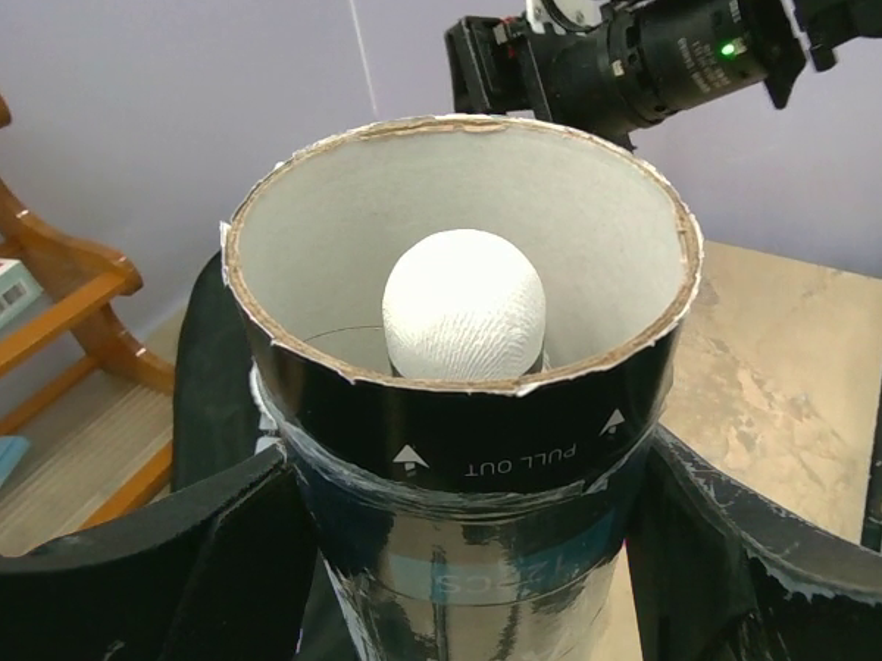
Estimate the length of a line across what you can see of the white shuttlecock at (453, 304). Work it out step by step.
Real size ≈ 2.5 cm
Endpoints: (382, 304), (544, 304)
Size in the image = 544 - 382 = 162 px
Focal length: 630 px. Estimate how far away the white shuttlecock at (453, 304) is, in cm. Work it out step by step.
Distance from the camera = focal length · real size / size in the image = 630 · 2.5 / 162 = 9.7 cm
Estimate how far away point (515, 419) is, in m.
0.073
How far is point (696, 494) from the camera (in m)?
0.102
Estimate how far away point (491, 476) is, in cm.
8.0
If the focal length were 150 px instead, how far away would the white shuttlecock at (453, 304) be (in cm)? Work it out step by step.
Distance from the camera = focal length · real size / size in the image = 150 · 2.5 / 162 = 2.3 cm
